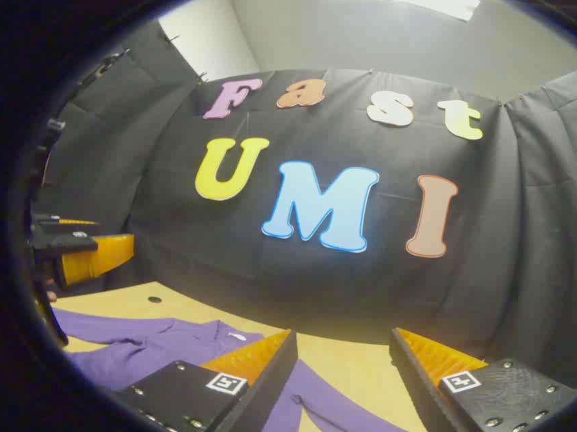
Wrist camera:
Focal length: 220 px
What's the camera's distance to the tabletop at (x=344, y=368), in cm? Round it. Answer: 41cm
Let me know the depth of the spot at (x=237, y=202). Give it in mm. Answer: 776mm
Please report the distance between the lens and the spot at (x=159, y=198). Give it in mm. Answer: 884mm
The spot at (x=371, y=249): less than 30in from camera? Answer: yes
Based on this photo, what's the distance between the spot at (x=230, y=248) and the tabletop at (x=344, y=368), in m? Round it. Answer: 0.56m
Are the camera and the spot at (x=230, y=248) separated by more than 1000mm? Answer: no
